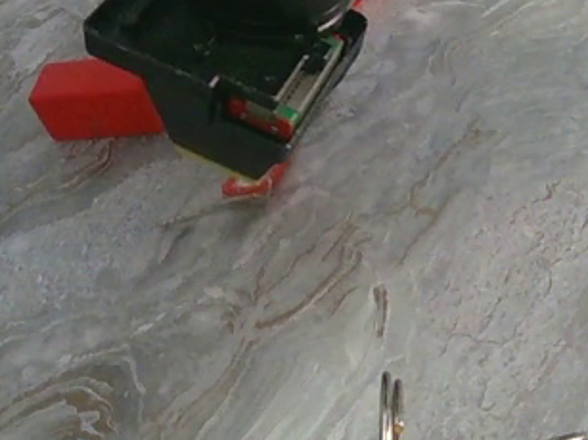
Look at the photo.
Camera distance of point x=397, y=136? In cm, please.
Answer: 35.4 cm
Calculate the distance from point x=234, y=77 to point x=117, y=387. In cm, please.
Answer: 14.5 cm
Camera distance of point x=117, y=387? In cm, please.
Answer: 30.0 cm
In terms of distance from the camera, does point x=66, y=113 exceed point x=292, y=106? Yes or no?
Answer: Yes
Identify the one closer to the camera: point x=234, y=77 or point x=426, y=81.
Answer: Point x=234, y=77
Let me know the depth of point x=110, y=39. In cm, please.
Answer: 21.8 cm
